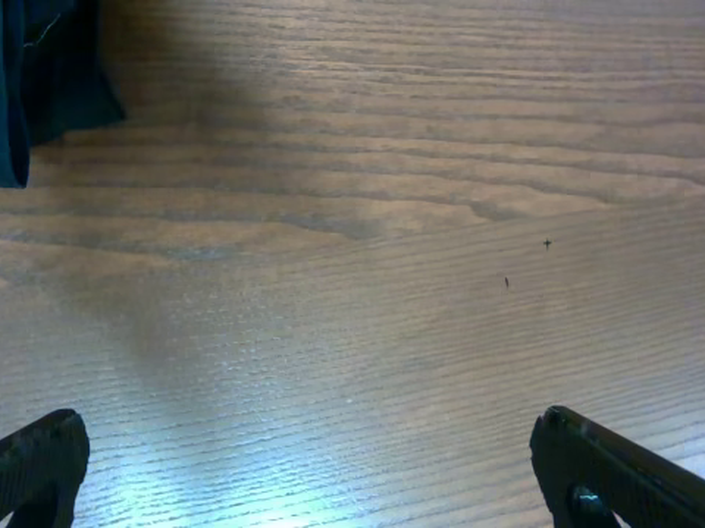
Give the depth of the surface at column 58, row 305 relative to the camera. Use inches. 8.1
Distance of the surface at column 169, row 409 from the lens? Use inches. 8.6
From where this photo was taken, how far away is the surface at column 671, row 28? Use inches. 14.0
